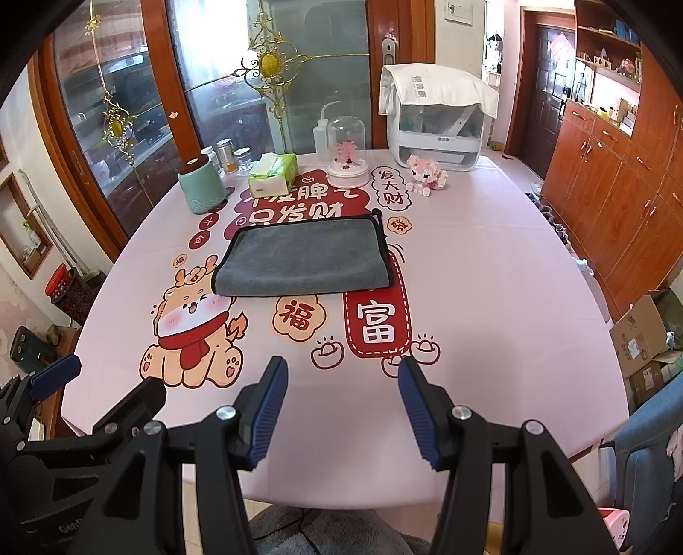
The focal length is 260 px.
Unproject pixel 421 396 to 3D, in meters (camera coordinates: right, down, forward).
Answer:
(0.030, 0.039, 0.089)

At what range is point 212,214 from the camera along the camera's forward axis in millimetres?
589

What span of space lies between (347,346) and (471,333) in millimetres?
182

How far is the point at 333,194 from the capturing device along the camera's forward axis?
0.58 m

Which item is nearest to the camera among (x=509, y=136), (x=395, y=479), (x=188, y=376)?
(x=395, y=479)

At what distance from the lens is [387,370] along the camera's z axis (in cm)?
32.6

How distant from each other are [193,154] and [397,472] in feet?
3.42

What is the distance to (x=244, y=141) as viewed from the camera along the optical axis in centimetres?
74.6

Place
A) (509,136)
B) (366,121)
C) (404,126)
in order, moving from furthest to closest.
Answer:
1. (509,136)
2. (366,121)
3. (404,126)

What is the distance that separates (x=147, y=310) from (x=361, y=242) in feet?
1.44

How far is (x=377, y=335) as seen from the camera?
1.173ft

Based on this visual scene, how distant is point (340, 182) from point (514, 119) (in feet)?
10.09

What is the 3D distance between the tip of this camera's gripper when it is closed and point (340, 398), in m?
0.20

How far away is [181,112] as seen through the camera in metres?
0.59

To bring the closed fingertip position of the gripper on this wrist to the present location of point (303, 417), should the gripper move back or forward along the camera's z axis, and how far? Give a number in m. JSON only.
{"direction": "forward", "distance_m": 0.166}

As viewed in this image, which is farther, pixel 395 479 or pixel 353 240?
pixel 353 240

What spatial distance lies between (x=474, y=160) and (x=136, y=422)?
32.83 inches

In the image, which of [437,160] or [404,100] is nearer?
[404,100]

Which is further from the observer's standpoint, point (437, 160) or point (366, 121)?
point (366, 121)

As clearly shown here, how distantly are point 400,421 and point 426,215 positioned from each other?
0.41 m

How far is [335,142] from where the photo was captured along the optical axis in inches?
21.14

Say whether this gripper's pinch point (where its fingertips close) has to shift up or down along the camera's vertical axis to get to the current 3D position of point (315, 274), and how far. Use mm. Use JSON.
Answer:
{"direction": "up", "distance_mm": 67}

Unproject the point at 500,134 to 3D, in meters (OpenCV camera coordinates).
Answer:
(2.017, -2.033, 2.421)

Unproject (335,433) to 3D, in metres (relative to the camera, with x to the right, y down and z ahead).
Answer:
(-0.008, 0.167, 0.280)

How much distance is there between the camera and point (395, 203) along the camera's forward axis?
0.55 m

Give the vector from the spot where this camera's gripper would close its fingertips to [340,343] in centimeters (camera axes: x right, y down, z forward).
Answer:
(-0.3, 3.2, 22.5)

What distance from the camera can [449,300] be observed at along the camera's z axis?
38.4cm
